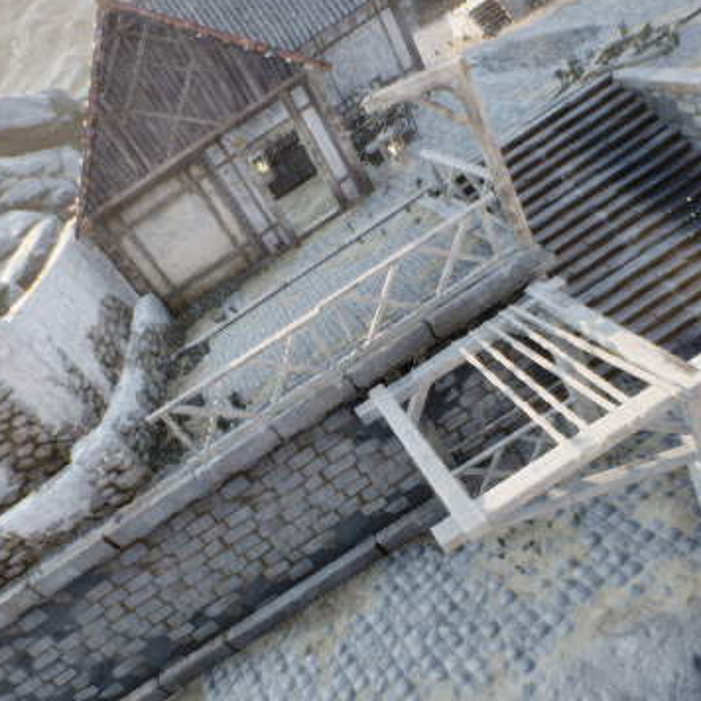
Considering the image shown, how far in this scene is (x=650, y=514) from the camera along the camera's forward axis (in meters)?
9.23

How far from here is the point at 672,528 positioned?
8.92 metres

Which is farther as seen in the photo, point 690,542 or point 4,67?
point 4,67

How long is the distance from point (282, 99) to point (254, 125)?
781 mm

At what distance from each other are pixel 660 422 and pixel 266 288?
8.84m

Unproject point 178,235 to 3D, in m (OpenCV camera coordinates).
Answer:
(-3.87, -2.53, 14.08)

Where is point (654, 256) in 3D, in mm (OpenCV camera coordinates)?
(5540, -1670, 11895)

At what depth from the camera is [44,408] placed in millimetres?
9741

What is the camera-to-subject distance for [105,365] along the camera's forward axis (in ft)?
38.2

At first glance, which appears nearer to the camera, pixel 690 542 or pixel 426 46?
pixel 690 542

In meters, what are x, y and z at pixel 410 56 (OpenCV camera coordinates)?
(1.73, -8.65, 19.31)

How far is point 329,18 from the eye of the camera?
1753cm

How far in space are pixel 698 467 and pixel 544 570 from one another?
2810 millimetres

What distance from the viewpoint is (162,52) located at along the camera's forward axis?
1238 cm

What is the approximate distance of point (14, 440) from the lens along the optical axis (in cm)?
981

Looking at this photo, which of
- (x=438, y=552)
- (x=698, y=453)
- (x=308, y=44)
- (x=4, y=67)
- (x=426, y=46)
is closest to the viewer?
(x=698, y=453)

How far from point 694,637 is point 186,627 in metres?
7.74

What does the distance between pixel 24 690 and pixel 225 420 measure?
5894mm

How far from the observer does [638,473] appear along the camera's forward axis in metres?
7.34

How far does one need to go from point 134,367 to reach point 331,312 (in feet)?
12.7

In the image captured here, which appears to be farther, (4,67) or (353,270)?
(4,67)

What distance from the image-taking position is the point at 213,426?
9.42 meters

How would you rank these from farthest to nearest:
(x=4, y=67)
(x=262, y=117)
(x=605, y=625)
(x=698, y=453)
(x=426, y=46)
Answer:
(x=4, y=67) > (x=426, y=46) > (x=262, y=117) > (x=605, y=625) > (x=698, y=453)
